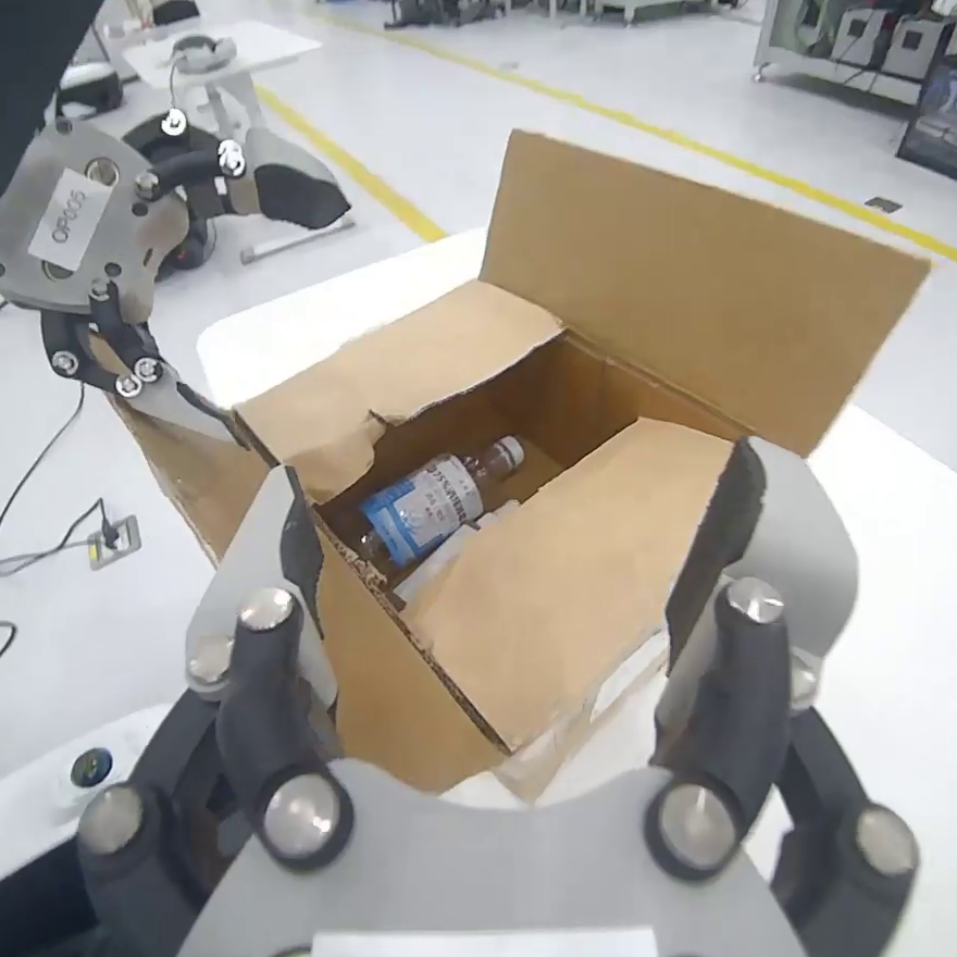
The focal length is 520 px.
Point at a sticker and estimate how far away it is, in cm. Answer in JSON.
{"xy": [417, 513], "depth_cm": 41.3}
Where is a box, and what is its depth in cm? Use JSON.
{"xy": [630, 294], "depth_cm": 34.3}
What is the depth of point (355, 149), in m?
2.701
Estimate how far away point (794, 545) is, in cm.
8.2
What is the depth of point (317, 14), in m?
4.963
